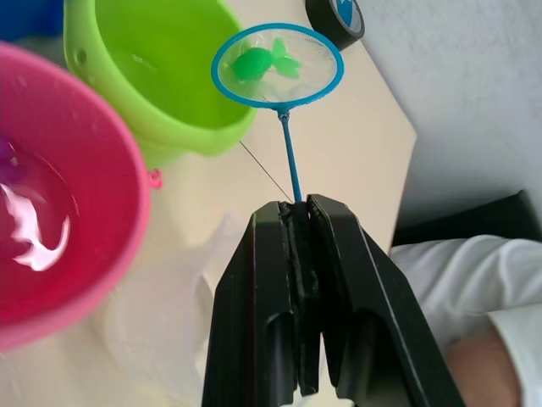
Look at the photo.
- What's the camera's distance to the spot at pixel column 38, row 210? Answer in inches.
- ~6.9 inches
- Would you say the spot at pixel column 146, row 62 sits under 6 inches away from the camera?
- No
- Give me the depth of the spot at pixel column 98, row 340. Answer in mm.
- ~190 millimetres
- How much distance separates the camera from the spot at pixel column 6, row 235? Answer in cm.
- ~16.4 centimetres
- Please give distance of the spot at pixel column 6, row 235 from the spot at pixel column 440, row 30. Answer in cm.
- ~65.1 centimetres
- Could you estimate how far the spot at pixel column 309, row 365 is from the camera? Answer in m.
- ~0.067 metres
